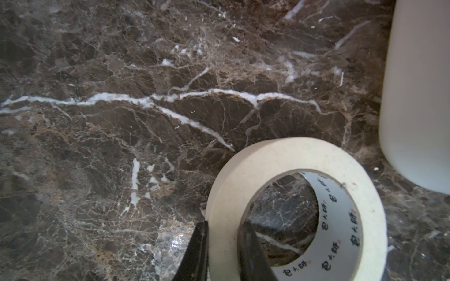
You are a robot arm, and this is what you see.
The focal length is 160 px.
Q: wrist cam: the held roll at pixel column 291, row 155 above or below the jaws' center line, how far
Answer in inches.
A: Around 1.5 inches up, I think.
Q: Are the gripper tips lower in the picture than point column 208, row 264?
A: No.
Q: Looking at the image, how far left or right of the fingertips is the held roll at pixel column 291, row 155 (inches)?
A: It's 1.6 inches right.
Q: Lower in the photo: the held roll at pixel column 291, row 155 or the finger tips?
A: In the photo, the finger tips appear lower than the held roll at pixel column 291, row 155.
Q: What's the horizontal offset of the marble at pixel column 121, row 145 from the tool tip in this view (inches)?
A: Should be 3.7 inches left.
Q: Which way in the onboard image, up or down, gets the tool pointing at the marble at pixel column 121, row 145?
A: Up, in its own frame.
